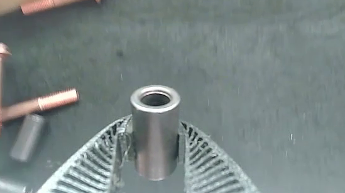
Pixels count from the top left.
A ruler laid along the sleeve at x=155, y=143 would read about 4cm.
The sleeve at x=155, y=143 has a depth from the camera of 11cm.
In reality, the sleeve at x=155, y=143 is 2cm wide.
